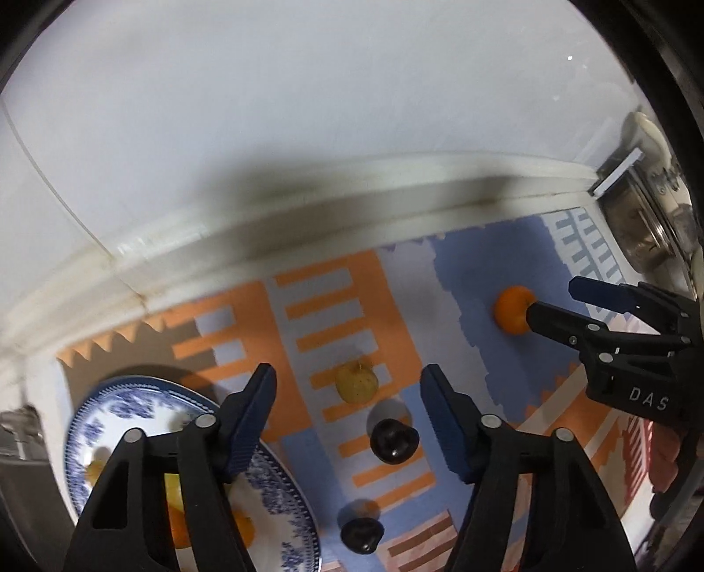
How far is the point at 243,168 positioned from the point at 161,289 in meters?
0.114

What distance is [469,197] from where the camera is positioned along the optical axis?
0.240 m

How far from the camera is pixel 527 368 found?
19.5 cm

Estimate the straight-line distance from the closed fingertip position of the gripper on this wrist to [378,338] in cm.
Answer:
6.0

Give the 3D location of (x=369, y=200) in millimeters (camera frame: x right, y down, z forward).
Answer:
(15, -73, 193)

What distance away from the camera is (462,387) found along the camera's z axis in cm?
18.2

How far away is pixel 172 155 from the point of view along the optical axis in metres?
0.104

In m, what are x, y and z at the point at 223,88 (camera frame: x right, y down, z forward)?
(-0.057, -0.096, 0.085)

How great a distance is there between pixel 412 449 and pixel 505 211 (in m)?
0.263

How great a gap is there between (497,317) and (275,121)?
21.0 cm

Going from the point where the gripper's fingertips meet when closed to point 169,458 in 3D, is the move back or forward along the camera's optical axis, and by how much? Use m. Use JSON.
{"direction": "back", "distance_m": 0.071}

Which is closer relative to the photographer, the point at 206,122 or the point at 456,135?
the point at 206,122

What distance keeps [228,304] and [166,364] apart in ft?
0.211

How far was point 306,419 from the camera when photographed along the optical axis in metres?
0.160

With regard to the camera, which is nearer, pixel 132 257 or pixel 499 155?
pixel 132 257

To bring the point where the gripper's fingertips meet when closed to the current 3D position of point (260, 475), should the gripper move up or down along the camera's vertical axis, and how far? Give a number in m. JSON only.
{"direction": "down", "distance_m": 0.072}

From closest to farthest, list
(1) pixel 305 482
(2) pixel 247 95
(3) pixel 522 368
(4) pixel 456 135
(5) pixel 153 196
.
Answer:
(2) pixel 247 95 < (5) pixel 153 196 < (1) pixel 305 482 < (4) pixel 456 135 < (3) pixel 522 368

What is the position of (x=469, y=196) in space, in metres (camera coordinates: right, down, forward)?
(0.119, -0.102, 0.236)

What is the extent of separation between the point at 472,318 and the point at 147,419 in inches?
10.15

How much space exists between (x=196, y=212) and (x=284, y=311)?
3.57 inches

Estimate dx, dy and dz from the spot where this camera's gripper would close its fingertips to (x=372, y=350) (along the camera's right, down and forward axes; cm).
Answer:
(1.6, 0.1, 5.3)

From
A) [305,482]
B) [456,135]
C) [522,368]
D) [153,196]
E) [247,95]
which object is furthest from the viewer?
[522,368]

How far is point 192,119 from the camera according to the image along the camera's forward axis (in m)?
0.092

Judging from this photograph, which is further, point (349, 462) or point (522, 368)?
point (522, 368)

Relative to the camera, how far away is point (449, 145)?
182 mm

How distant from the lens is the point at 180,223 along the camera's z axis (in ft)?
0.484

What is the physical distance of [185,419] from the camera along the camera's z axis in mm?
138
